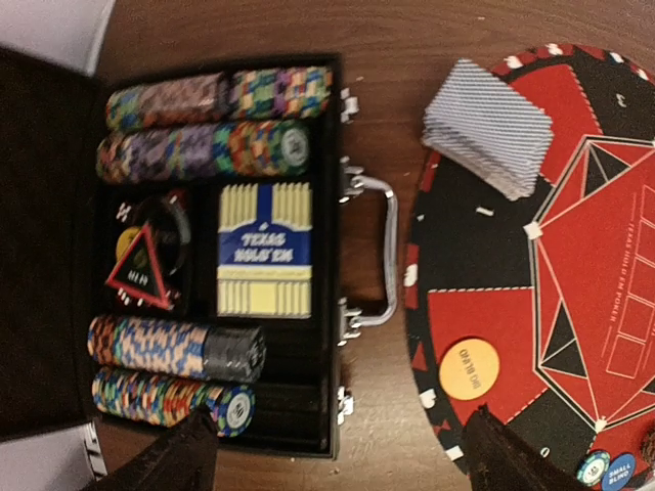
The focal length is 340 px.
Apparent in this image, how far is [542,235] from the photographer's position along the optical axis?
0.244 metres

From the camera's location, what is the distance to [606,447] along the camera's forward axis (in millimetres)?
232

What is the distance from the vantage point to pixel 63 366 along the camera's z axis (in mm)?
208

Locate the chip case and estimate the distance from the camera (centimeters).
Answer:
[292, 404], 24.3 centimeters

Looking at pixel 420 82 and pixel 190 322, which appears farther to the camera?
pixel 420 82

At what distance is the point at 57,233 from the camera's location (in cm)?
21.3

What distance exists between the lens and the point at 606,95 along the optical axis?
246 millimetres

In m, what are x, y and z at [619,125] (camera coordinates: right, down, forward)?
(0.278, -0.128, 0.244)

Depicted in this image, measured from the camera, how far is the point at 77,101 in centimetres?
21.5

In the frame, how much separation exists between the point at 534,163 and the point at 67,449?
0.526 meters

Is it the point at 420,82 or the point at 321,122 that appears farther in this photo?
the point at 420,82

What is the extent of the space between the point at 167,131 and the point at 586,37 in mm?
419

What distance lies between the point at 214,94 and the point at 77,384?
0.254 m

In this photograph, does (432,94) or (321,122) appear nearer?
(321,122)

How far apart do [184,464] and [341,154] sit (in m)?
0.199

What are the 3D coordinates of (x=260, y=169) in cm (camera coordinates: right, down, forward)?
(-5.2, -5.8, 22.5)

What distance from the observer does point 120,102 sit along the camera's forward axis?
8.63 inches

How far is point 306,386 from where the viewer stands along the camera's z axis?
8.94 inches
